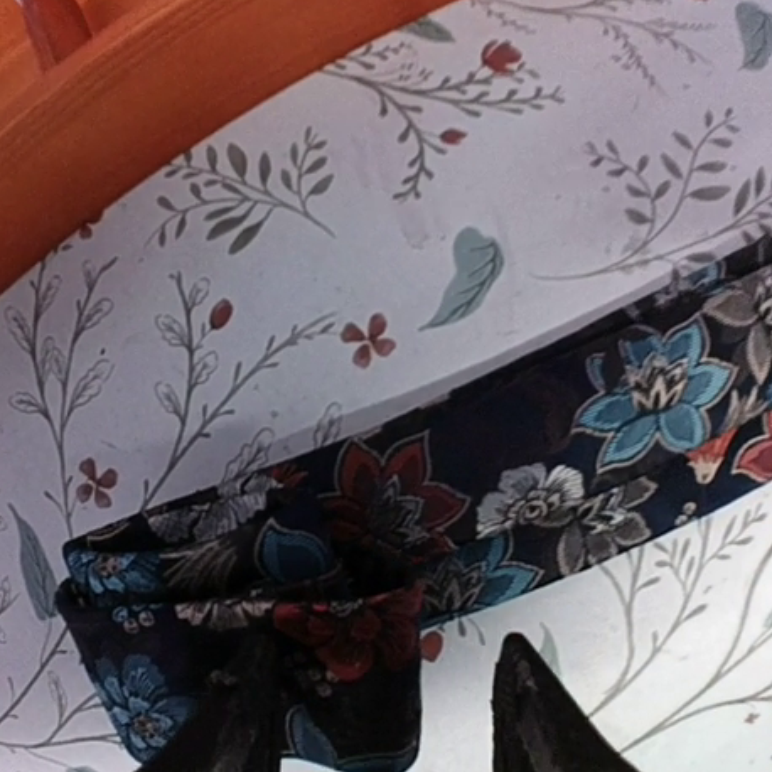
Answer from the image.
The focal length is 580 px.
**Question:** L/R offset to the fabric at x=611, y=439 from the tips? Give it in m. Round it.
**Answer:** Right 0.05 m

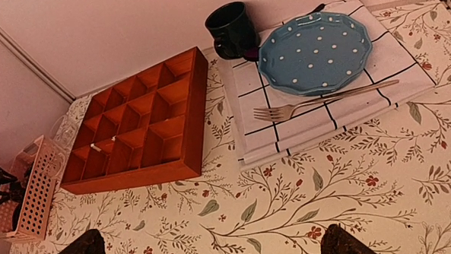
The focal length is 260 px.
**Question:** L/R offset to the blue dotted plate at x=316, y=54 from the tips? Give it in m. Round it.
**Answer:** Right 0.18 m

